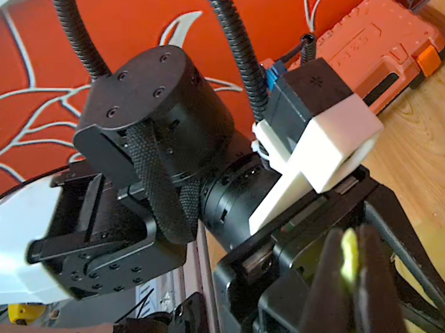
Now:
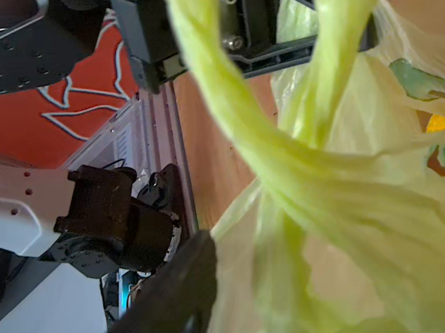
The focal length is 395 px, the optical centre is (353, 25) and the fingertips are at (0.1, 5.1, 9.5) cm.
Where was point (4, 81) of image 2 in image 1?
[101, 290]
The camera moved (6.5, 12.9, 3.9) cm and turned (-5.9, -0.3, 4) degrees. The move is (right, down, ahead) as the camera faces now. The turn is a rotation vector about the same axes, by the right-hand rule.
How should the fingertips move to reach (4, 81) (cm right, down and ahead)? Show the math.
In image 1: (101, 290)
Lens distortion: small
Without the rotation = (101, 290) rotated by (5.9, 0.3, -4) degrees = (136, 249)
Disparity in y = 249 − 81 = 168 px
Pixels from centre = 249 − 25 = 224 px
Depth = (focal length × move down − pixels from centre × move ahead) / disparity = (395 × 12.9 − 224 × 3.9) / 168 = (5095.5 − 873.6) / 168 = 4221.9 / 168 = 25.1 cm
Right of the camera ≈ -22.2 cm
Down from the camera ≈ 3.4 cm
Offset = (right, down, depth) − fingertips = (-22.2, 3.4, 25.1) − (0.1, 5.1, 9.5) = (-22.3, -1.7, 15.6) cm
Would closing now pinch that exact spot? no
